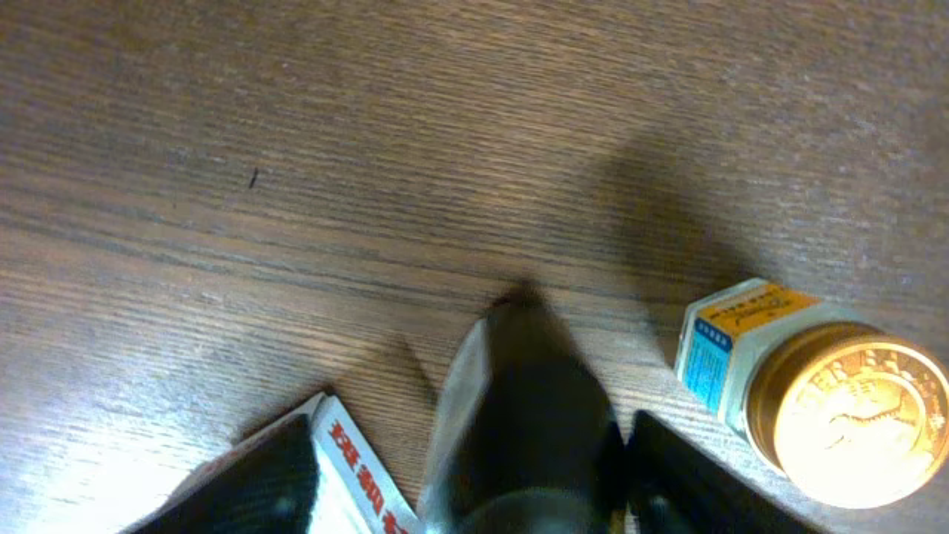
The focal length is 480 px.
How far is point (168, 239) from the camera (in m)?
0.147
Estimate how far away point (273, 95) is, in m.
0.140
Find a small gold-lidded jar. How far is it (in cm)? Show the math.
Position in the image: (825, 390)
Opposite edges: (772, 467), (855, 314)
Size in the image = √((855 - 772)² + (467 - 314)²) = 174 px
Real size ≈ 3.9 cm
Depth = focal length × real size / size in the image = 480 × 3.9 / 174 = 10.8 cm
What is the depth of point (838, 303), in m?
0.149
